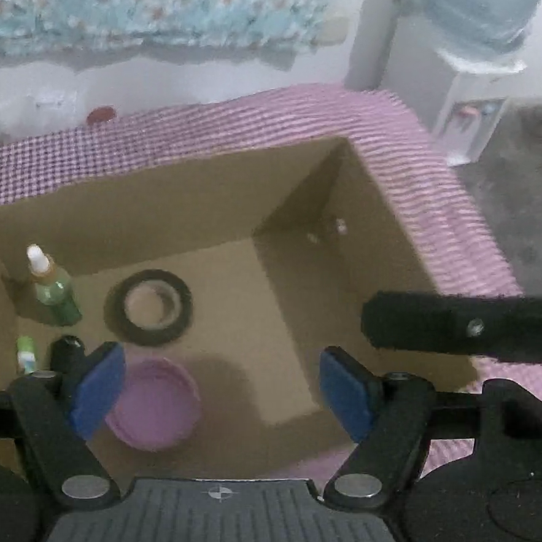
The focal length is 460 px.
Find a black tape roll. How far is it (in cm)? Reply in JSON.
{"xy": [114, 302], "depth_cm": 36.4}
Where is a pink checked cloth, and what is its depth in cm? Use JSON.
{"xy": [283, 118], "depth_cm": 50.1}
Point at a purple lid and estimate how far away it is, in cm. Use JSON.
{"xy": [154, 406], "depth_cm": 32.9}
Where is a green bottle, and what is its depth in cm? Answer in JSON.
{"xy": [53, 293], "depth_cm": 32.3}
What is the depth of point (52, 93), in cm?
91.4
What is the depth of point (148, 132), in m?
0.50
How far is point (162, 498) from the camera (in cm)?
6.1
